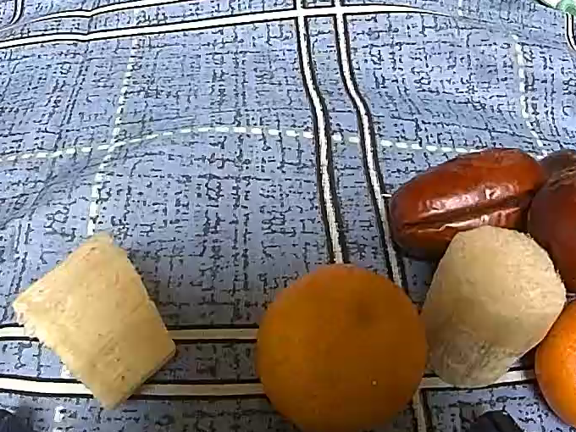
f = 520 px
1. To hide the white chunk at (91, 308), which half of the photo should you cover, the right or left?
left
2. If you faced the camera, which of your ears, left or right, would be nearer to the white chunk?
right
